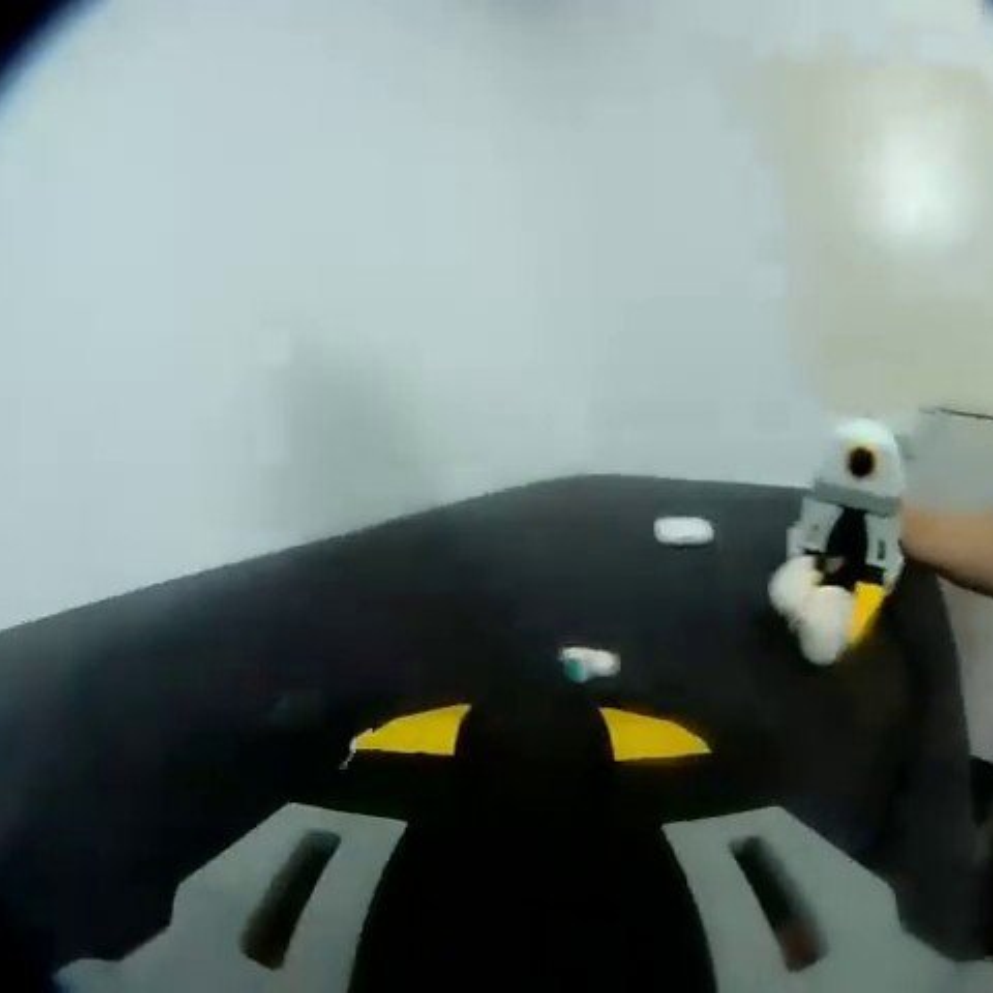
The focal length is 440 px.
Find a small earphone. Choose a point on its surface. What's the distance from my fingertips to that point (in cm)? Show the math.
Where the fingertips would meet: pixel (528, 679), depth: about 12.4 cm
Small earphone: pixel (586, 665), depth: about 22.2 cm
Ahead = object depth - fingertip depth = 22.2 - 12.4 = 9.8 cm
Right of the fingertips: about 2.9 cm
Down from the fingertips: about 3.2 cm
Distance = sqrt(ahead^2 + right^2 + down^2) = sqrt(9.8^2 + 2.9^2 + 3.2^2) = 10.7 cm
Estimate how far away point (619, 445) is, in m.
0.893
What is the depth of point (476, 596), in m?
0.342
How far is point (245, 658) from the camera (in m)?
0.238
